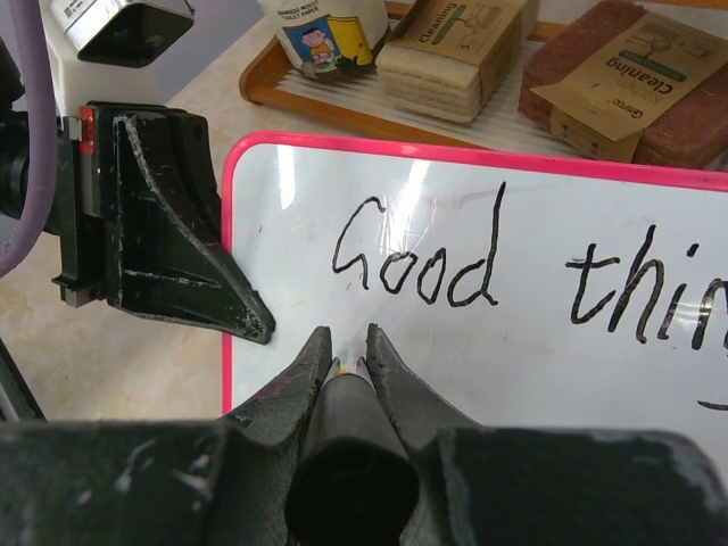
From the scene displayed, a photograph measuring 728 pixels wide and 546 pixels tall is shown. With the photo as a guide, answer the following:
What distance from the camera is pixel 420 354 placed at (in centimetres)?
19.6

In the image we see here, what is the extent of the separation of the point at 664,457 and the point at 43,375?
52.8 centimetres

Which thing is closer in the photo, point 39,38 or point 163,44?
point 39,38

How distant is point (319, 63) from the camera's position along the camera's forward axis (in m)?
0.473

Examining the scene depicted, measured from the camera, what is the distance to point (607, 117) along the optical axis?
1.017 ft

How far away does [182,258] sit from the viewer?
223mm

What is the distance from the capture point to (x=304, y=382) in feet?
0.336

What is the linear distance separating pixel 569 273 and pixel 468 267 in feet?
0.123

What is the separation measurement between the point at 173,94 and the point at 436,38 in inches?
15.44

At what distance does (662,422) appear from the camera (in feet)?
0.525

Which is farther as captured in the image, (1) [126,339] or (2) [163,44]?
(1) [126,339]

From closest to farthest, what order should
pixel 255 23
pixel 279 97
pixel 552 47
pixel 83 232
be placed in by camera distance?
pixel 83 232 → pixel 552 47 → pixel 279 97 → pixel 255 23

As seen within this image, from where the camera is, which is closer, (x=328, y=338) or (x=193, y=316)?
(x=328, y=338)

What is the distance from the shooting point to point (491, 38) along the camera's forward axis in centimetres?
38.2

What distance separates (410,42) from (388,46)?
2.1 centimetres

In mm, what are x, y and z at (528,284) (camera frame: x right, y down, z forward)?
(63, 3, 171)

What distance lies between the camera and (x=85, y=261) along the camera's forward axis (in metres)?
0.217

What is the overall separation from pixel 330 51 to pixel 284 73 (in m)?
0.096

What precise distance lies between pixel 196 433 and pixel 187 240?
0.651 feet

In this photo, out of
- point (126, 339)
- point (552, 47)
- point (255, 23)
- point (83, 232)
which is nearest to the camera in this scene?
point (83, 232)

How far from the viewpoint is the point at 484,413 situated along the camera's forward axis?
0.189 metres

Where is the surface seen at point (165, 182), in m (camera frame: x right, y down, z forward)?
(-0.095, -0.045, 0.211)

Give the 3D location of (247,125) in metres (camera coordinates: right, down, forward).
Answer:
(-0.138, -0.179, 0.526)
